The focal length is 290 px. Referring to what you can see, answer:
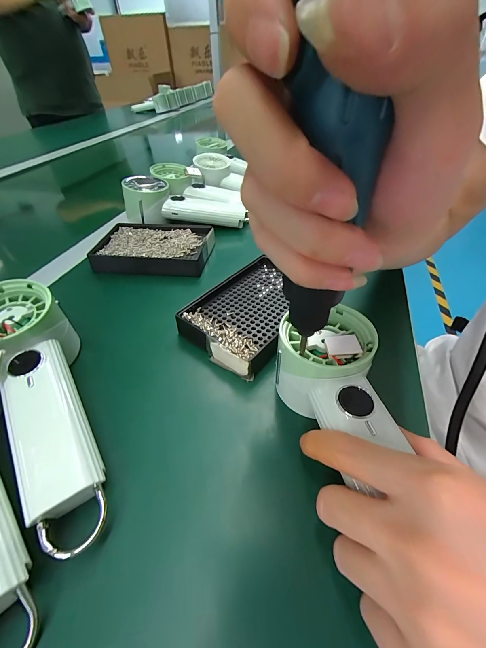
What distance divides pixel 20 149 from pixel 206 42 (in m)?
1.69

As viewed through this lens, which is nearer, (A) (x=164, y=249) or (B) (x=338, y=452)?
(B) (x=338, y=452)

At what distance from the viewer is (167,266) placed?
13.40 inches

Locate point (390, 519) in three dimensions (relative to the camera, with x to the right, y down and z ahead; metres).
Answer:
(0.056, 0.074, 0.109)

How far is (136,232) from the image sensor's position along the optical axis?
0.40m

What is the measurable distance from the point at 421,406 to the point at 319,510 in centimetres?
12.4

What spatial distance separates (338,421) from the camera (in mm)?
168

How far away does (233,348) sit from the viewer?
0.24 meters

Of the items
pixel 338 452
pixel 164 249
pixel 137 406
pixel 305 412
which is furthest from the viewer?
pixel 164 249

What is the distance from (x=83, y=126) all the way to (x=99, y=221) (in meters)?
0.41

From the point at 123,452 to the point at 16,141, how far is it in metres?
1.58

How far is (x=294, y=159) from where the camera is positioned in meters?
0.09

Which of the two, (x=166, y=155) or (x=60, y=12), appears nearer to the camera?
(x=60, y=12)

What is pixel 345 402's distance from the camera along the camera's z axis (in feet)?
0.57

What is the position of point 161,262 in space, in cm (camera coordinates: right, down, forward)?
(-9.6, -7.2, 33.8)

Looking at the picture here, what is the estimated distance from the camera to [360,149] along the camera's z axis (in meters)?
0.09

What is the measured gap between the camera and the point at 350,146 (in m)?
0.09

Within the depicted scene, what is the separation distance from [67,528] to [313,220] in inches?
8.28

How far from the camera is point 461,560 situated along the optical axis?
8.9cm

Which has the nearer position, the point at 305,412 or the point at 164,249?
the point at 305,412

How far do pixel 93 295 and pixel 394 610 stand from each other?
355 millimetres

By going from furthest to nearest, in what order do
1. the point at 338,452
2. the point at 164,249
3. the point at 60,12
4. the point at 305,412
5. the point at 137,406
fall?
the point at 60,12 > the point at 164,249 > the point at 137,406 > the point at 305,412 > the point at 338,452

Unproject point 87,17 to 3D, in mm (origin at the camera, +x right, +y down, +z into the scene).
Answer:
(-606, -1192, 1118)
